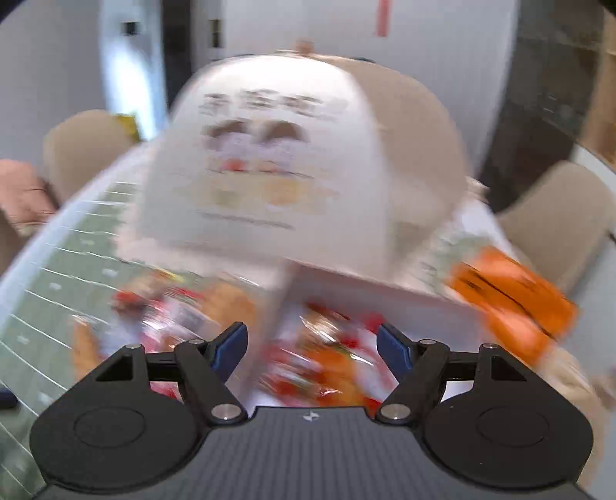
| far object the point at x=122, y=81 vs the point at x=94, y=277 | point at x=122, y=81 |
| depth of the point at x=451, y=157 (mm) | 484 |
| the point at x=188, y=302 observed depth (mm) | 259 |
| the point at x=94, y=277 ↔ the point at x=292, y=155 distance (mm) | 318 |
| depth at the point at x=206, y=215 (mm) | 342 |
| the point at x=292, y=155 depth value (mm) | 319 |
